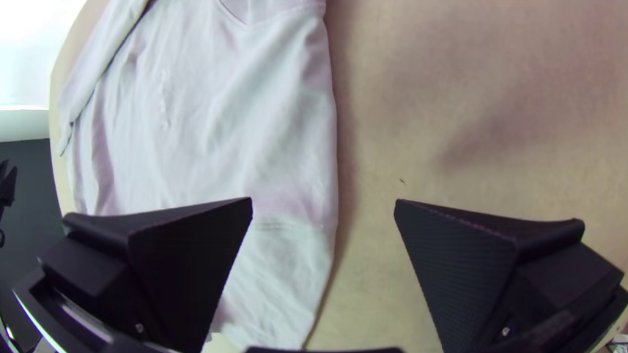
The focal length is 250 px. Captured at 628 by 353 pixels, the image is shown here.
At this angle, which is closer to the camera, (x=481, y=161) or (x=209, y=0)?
(x=481, y=161)

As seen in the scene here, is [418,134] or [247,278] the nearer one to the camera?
[418,134]

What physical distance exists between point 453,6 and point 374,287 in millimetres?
180

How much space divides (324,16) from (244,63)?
6.2cm

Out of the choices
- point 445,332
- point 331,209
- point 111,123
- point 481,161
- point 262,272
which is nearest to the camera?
point 445,332

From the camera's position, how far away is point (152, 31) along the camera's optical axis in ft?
0.597

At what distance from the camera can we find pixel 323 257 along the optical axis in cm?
15.5

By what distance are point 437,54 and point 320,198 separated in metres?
0.106

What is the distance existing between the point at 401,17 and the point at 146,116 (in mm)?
231

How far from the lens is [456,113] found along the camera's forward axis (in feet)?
0.382

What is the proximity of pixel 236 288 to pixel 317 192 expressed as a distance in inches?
4.67

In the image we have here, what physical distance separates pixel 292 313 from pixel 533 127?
0.677 ft

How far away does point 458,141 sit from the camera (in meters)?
0.119

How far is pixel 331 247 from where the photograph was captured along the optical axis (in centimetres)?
15.3

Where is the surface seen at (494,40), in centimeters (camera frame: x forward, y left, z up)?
(9.8, -10.2, 7.2)

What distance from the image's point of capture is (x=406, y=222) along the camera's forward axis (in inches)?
3.95

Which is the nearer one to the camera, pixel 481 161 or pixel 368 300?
pixel 481 161

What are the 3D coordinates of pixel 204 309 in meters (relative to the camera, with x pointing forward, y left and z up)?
(0.075, 0.039, -0.049)

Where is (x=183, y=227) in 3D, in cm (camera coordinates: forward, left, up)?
(6.5, 3.8, -1.6)

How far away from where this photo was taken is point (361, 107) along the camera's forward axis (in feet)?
0.438

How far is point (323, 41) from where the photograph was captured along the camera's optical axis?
0.414 feet

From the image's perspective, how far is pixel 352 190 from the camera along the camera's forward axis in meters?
0.145

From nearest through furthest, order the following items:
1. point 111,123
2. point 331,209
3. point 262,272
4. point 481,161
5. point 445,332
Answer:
point 445,332 → point 481,161 → point 331,209 → point 262,272 → point 111,123
